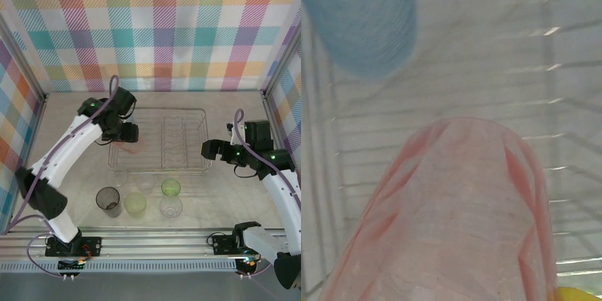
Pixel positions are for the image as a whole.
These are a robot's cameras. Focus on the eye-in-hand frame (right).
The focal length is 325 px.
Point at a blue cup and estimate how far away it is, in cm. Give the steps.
Position in the image: (367, 33)
Edge pixels: (318, 35), (416, 35)
Span in pixels = 416 - 318 = 98 px
True span ~ 9.1 cm
Depth = focal length * true span / span in pixels = 325 * 9.1 / 98 = 30.2 cm
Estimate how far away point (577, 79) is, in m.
0.314
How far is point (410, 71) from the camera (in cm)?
30.5
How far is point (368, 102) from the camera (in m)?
0.305
